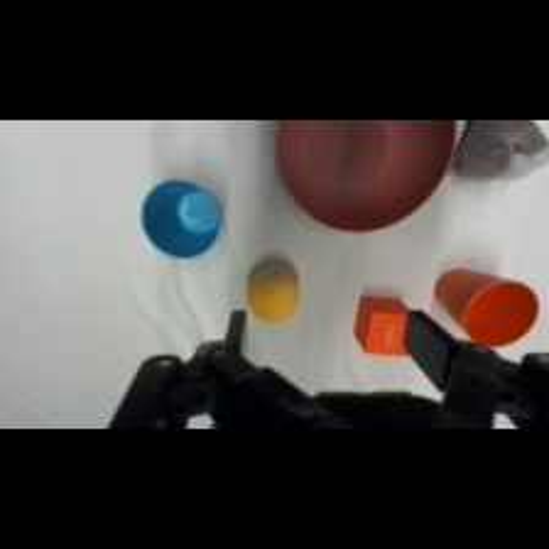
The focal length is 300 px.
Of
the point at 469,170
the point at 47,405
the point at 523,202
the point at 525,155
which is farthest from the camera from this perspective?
the point at 47,405

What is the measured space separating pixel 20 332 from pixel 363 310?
485mm

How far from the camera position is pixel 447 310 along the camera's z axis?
0.37 m

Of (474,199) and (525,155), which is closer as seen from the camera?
(525,155)

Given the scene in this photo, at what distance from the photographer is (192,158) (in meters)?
0.35

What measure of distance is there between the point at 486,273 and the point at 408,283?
0.340 feet

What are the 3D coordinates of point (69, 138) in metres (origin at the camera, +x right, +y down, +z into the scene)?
(-0.242, -0.165, 0.349)

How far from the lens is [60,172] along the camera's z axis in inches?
14.22

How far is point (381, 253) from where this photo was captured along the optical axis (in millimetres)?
387

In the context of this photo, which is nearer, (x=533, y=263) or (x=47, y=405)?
(x=533, y=263)

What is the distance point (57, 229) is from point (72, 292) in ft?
0.29

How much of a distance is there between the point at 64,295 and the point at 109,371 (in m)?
0.13

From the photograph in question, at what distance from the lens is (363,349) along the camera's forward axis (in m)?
0.37

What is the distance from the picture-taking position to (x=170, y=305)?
16.14 inches

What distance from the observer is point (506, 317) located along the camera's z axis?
0.36m

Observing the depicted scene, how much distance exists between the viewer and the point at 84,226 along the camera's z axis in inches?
14.97

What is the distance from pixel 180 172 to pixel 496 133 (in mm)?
345

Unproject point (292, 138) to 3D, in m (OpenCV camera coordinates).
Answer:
(0.019, -0.154, 0.325)

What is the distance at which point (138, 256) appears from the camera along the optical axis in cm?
39.1

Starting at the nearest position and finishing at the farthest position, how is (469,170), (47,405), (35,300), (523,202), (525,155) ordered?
(525,155) → (469,170) → (523,202) → (35,300) → (47,405)

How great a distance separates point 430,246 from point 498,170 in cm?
11.0

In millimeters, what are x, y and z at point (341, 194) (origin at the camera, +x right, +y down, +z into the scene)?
(81, -102, 360)
